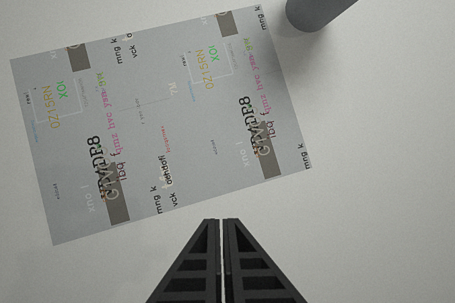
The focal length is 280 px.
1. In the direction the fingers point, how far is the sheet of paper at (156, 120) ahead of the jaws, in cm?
22.0 centimeters.
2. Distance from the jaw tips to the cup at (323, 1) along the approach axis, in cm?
21.5 centimeters.
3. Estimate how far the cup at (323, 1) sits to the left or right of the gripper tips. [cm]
10.6 centimeters right.
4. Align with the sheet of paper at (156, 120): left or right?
Left.
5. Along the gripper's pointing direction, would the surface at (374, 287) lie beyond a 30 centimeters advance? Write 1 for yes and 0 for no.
0
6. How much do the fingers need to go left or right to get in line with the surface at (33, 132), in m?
0.198 meters left.
